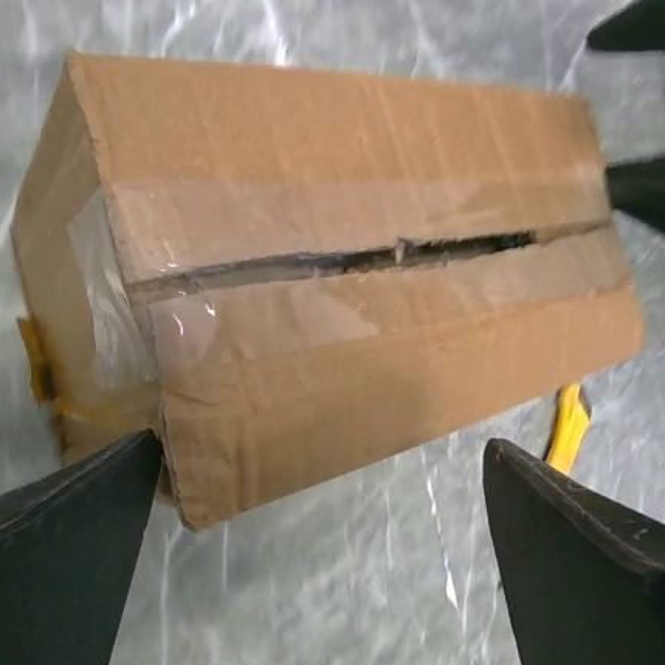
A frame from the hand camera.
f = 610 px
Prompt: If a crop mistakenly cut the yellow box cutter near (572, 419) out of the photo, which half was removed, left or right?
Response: Right

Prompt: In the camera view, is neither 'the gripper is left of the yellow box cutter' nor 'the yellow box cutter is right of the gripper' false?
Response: Yes

